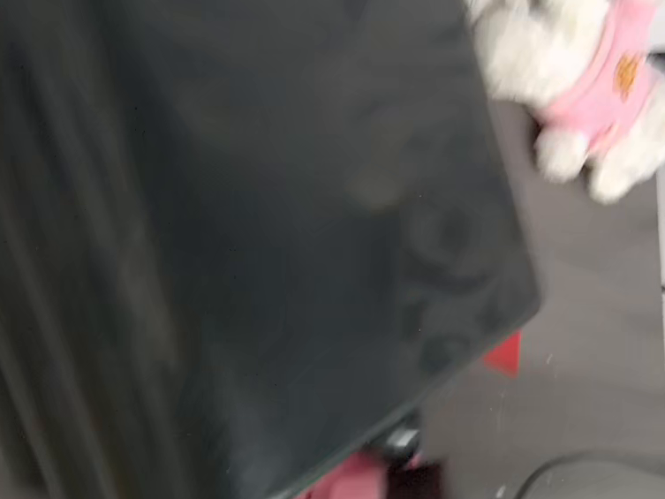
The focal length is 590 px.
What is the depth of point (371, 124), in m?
0.196
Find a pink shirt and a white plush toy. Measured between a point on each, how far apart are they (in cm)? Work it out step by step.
Pink shirt: at (600, 106), depth ~ 58.3 cm
White plush toy: at (558, 25), depth ~ 54.7 cm
Difference across the image ~ 8.0 cm
Depth difference = 58.3 - 54.7 = 3.6 cm
Total distance = sqrt(difference across the image**2 + depth difference**2) = sqrt(8.0**2 + 3.6**2) = 8.8 cm
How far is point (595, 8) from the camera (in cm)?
54.0
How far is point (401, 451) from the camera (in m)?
0.222
